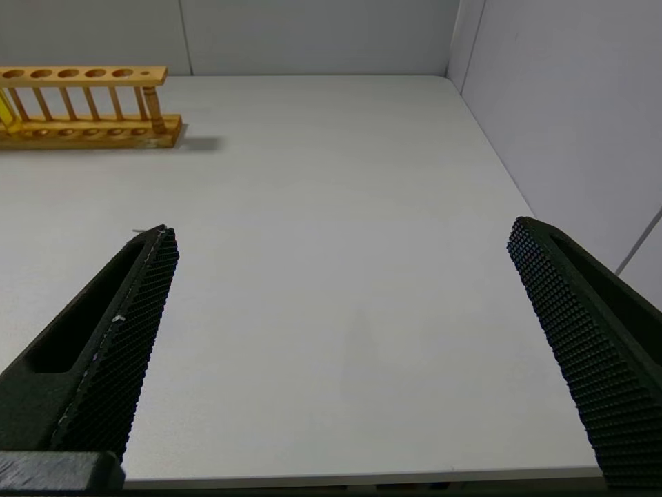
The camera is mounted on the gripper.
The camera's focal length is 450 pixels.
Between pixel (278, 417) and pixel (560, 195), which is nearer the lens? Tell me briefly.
Pixel (278, 417) is nearer the lens.
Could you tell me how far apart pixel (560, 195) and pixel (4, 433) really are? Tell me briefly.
About 511 mm.
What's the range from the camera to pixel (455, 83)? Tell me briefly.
788 mm, roughly.
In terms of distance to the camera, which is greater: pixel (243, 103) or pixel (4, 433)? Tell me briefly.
It would be pixel (243, 103).
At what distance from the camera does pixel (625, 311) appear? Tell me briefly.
95 mm or so.
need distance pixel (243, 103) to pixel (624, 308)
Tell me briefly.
Around 674 mm.
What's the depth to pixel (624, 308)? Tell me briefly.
Looks like 95 mm.
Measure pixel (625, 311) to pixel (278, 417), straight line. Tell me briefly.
I'd say 225 mm.
